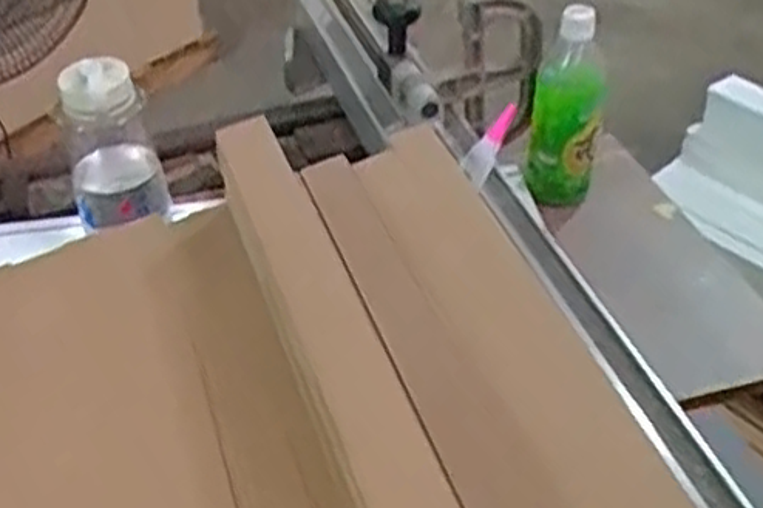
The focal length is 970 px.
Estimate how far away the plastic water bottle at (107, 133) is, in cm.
92.2
